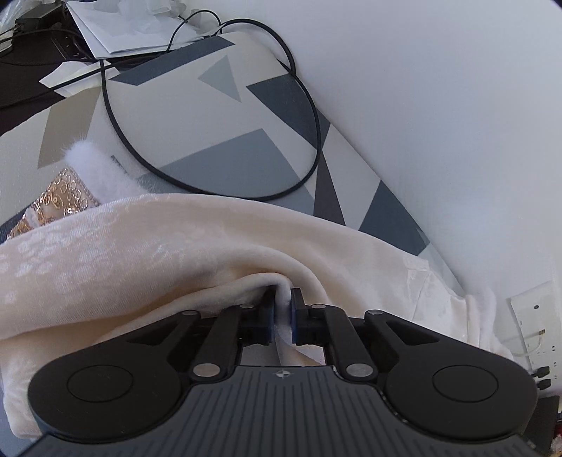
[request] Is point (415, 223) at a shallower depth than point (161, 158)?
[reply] No.
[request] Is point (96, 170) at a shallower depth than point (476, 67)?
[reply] Yes.
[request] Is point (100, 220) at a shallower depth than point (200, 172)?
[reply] Yes.
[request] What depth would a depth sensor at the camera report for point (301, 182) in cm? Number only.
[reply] 23.7
